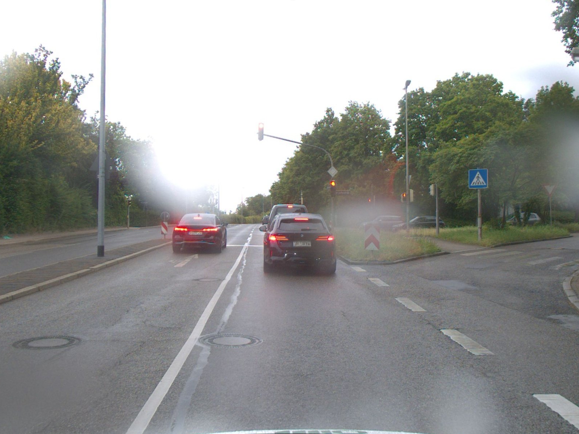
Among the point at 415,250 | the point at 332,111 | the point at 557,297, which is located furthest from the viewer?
the point at 332,111

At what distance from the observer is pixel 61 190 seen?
147 feet

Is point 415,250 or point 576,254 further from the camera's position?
point 576,254

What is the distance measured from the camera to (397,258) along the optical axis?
18427 millimetres

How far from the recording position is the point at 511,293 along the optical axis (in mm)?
11589

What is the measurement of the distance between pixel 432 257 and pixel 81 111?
28.6m

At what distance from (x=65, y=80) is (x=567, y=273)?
3419 centimetres

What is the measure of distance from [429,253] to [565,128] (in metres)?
45.2

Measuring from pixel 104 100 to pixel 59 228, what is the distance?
2484 cm

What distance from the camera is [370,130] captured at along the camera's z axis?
232ft

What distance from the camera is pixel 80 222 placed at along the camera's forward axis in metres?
45.2

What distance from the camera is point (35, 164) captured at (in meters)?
36.0

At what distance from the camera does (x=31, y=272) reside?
1404 centimetres

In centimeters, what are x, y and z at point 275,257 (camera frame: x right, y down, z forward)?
(-34, 94, 1428)

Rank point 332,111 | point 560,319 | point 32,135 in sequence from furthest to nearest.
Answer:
1. point 332,111
2. point 32,135
3. point 560,319

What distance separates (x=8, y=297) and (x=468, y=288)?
8.90 m

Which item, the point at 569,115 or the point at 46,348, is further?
the point at 569,115

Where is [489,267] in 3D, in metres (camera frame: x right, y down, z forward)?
(5.76, 1.39, 16.80)

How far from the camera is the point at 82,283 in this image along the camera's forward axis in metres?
13.0

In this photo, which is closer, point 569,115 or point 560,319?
point 560,319

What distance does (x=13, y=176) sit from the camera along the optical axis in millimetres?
33261

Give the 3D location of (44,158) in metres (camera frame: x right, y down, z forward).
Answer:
(-15.68, -3.58, 37.37)

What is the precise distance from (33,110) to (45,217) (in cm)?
698
